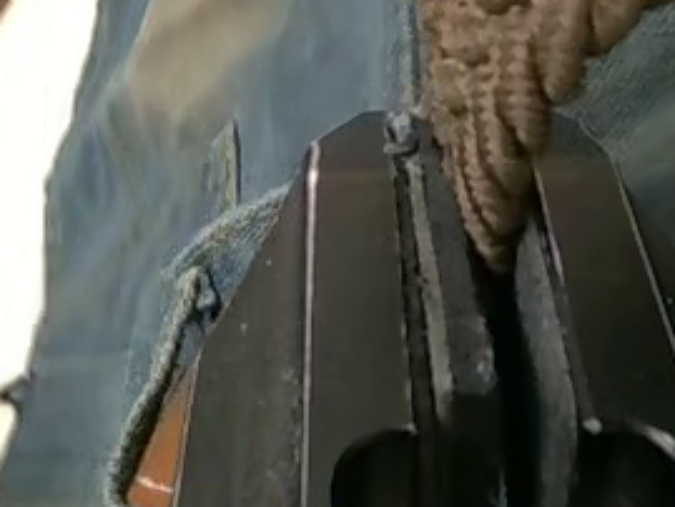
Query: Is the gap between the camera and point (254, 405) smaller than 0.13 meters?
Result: yes
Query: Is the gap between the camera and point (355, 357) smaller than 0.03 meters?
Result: no
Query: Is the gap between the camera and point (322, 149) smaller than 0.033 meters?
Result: no
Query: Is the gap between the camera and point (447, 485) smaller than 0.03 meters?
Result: no
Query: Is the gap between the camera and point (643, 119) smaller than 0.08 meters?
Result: no
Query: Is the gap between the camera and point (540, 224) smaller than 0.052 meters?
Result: no
